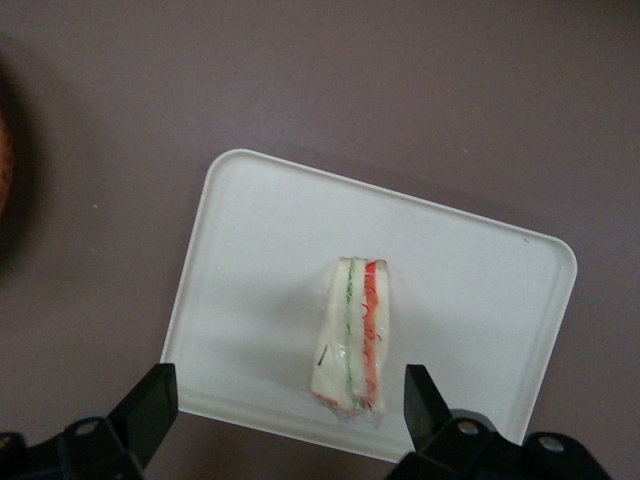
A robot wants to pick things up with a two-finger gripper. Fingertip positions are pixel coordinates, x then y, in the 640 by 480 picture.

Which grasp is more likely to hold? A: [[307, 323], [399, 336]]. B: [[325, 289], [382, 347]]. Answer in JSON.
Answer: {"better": "A", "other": "slips"}

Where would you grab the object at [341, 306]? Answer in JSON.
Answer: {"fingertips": [[309, 329], [396, 335]]}

